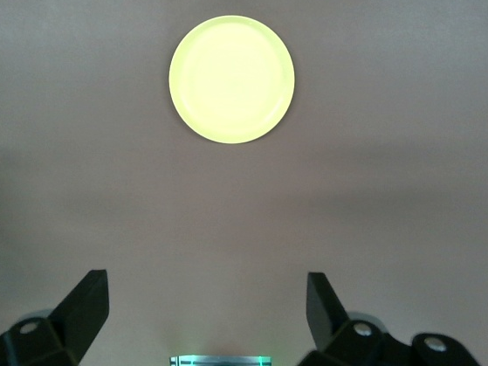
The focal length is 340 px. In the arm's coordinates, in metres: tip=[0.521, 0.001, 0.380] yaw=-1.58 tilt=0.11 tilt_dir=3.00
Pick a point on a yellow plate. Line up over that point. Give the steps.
Yellow plate: at (232, 77)
Spot straight below the gripper: (227, 141)
Error right in the picture ~ 0.008 m
Error up in the picture ~ 0.097 m
Picture right, in the arm's axes = (cos(yaw), sin(yaw)) = (cos(-1.58), sin(-1.58)) = (-0.009, -1.000)
Picture up, in the arm's axes = (-sin(yaw), cos(yaw)) = (1.000, -0.009)
Move = error right * picture right + error up * picture up = 0.008 * (-0.009, -1.000) + 0.097 * (1.000, -0.009) = (0.097, -0.009) m
Target = tip + move = (0.521, 0.001) + (0.097, -0.009) = (0.618, -0.008) m
Length of the move = sqrt(0.097**2 + (-0.009)**2) = 0.097 m
Lined up before the move (within 0.02 m)? 0.097 >= 0.02, so no
